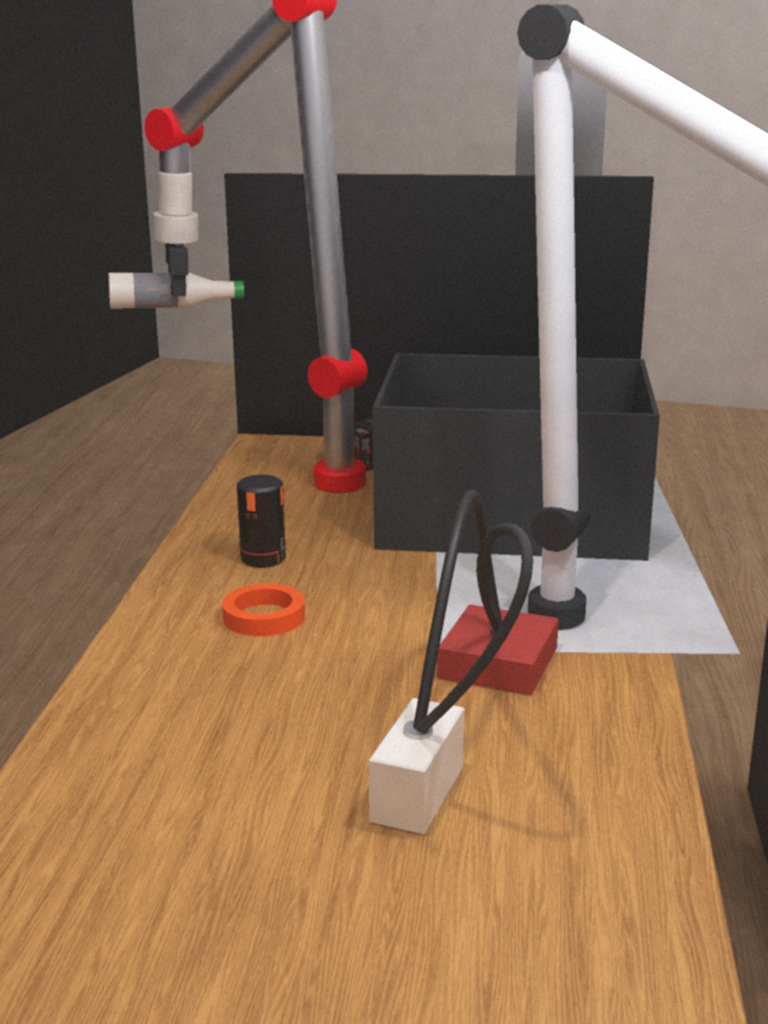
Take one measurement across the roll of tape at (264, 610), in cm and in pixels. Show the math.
True size: about 10.5 cm
Edge pixels: (223, 610), (304, 610)
Apparent size = 304 - 223 = 81 px
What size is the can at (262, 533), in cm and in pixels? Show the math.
True size: about 13.3 cm
Edge pixels: (259, 474), (264, 567)
Apparent size = sqrt((264 - 259)^2 + (567 - 474)^2) = 93 px
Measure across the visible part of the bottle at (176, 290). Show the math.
True size: about 23.1 cm
Edge pixels: (109, 290), (243, 290)
Apparent size = 243 - 109 = 134 px
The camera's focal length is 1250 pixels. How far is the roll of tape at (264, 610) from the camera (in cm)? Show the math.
Depth = focal length * true size / apparent size = 1250 * 10.5 / 81 = 162.0 cm
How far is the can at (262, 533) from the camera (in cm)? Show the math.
Depth = focal length * true size / apparent size = 1250 * 13.3 / 93 = 178.8 cm
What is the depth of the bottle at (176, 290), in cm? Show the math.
Depth = focal length * true size / apparent size = 1250 * 23.1 / 134 = 215.5 cm
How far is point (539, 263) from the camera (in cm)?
147.5
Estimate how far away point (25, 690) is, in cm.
292.7
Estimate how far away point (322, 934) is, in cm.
108.8
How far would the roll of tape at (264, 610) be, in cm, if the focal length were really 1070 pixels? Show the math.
Depth = focal length * true size / apparent size = 1070 * 10.5 / 81 = 138.7 cm
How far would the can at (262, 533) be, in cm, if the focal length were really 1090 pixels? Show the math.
Depth = focal length * true size / apparent size = 1090 * 13.3 / 93 = 155.9 cm
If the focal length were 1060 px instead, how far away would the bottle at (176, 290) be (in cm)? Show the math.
Depth = focal length * true size / apparent size = 1060 * 23.1 / 134 = 182.7 cm
